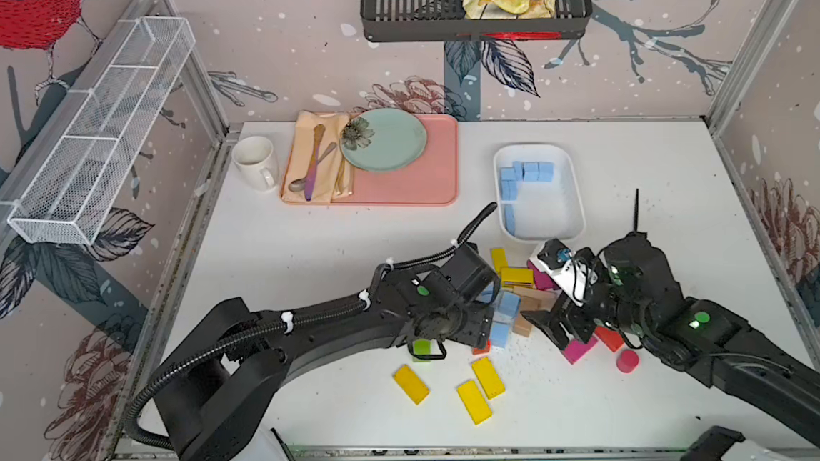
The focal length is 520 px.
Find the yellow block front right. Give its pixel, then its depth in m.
(491, 381), 0.850 m
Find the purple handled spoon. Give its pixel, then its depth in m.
(319, 129), 1.211 m
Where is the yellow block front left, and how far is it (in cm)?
(417, 392), 83.9 cm
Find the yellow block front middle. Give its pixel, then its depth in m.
(477, 407), 0.826 m
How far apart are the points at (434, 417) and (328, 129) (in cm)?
66.9
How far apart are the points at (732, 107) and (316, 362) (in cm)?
110.7
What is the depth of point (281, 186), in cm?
110.2
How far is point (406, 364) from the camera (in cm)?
86.5
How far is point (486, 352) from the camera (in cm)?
88.0
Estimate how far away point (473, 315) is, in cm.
76.8
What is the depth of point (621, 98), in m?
1.22
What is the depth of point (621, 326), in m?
0.66
